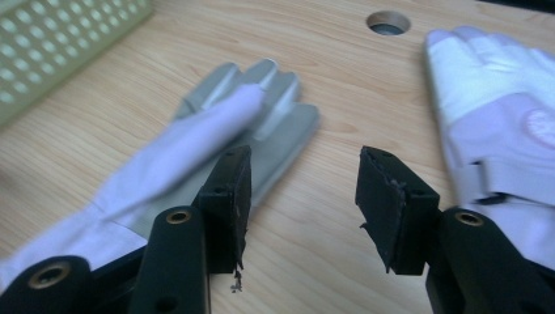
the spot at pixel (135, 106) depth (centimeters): 28
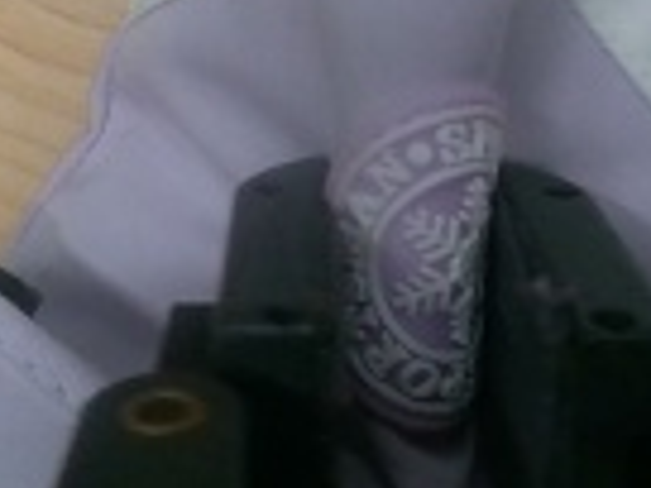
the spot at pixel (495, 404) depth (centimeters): 9
